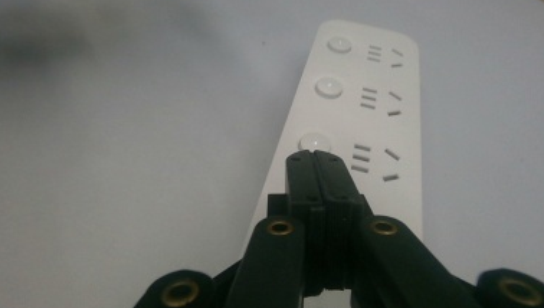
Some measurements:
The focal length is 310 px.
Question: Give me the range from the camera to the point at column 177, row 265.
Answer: About 5.6 inches.

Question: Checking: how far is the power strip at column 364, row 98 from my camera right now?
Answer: About 6.8 inches.

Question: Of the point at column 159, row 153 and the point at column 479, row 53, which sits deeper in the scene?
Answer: The point at column 479, row 53.

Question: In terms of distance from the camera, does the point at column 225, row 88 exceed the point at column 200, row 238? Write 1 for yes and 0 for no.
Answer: 1

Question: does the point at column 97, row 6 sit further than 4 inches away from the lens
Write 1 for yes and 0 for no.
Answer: 1

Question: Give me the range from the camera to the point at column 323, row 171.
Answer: About 3.5 inches.

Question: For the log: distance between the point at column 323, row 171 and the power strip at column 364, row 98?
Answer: About 3.9 inches.

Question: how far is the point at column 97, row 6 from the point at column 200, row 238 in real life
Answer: About 8.9 inches.

